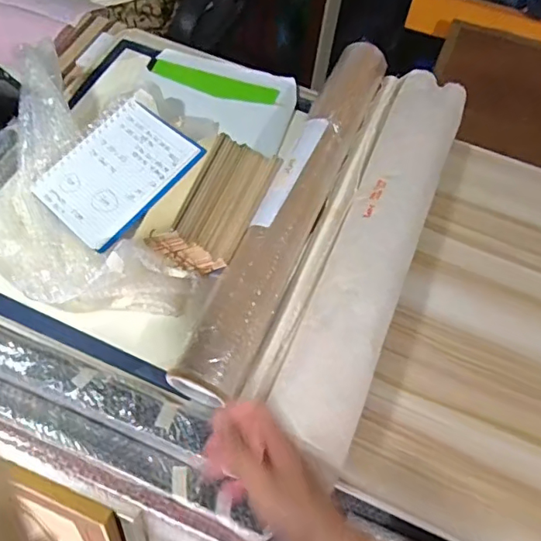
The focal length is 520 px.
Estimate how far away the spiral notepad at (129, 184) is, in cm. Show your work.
Endpoints: (64, 224), (166, 122)
Real size ≈ 21.5 cm
Size in the image = √((166 - 64)² + (224 - 122)²) = 144 px
Distance = focal length × real size / size in the image = 520 × 21.5 / 144 = 77.6 cm
